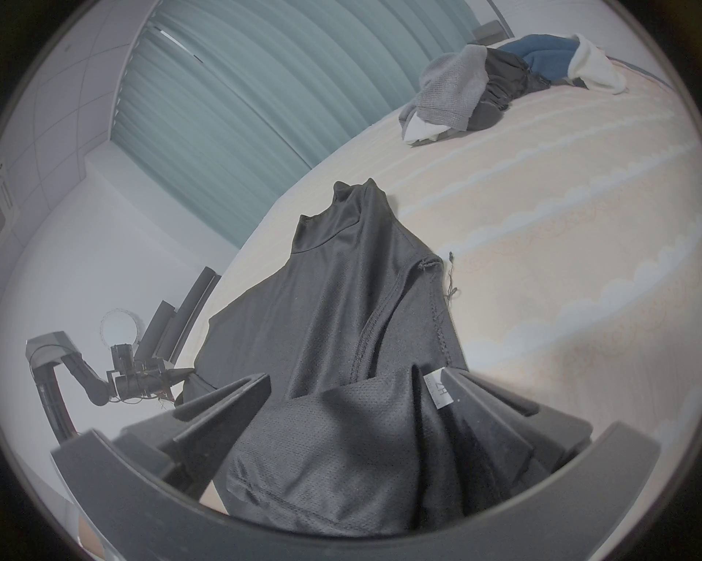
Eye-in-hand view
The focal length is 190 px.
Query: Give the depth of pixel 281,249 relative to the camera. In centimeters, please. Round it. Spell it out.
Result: Forty-one centimetres.
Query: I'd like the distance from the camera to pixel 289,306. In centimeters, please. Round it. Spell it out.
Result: Twenty-three centimetres.
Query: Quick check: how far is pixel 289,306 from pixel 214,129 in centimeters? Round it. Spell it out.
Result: One hundred ninety-five centimetres.
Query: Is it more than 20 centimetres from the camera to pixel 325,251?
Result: Yes.
